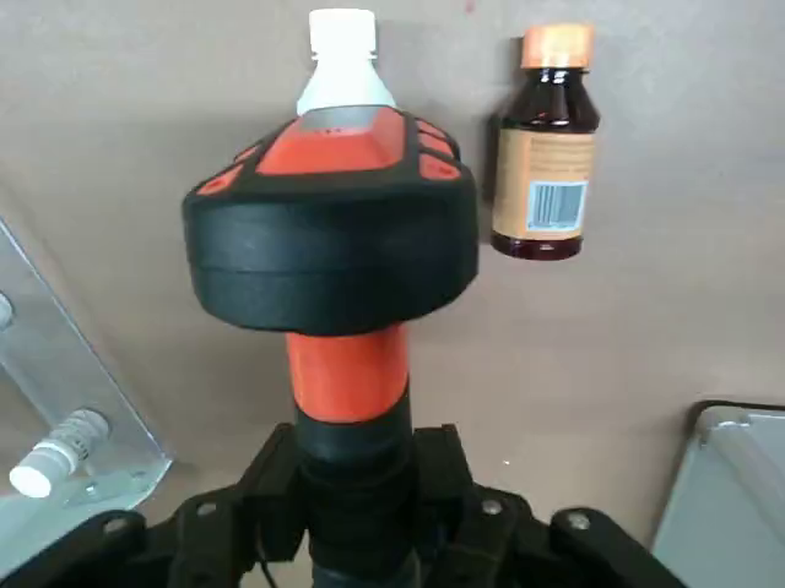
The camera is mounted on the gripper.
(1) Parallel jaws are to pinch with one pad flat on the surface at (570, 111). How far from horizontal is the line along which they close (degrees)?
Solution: 62 degrees
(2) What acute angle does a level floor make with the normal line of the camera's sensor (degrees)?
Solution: 64 degrees
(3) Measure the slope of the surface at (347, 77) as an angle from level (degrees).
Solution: 28 degrees
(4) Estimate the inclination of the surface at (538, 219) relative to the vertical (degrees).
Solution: 86 degrees
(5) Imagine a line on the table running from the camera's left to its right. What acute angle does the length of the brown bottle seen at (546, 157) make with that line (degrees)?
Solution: 90 degrees
